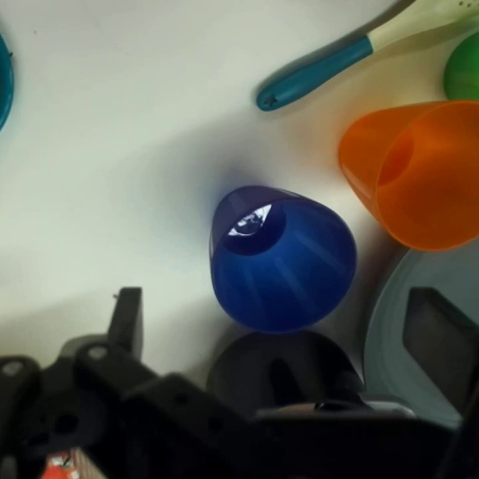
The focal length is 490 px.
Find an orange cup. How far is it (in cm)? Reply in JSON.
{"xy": [448, 176], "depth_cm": 29.4}
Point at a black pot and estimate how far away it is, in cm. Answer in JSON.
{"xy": [281, 362], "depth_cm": 31.6}
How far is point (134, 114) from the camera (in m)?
0.298
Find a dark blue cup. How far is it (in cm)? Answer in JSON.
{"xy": [281, 266], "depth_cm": 31.7}
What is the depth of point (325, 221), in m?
0.270
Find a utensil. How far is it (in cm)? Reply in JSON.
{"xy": [315, 76], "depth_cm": 28.7}
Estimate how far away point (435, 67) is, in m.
0.305
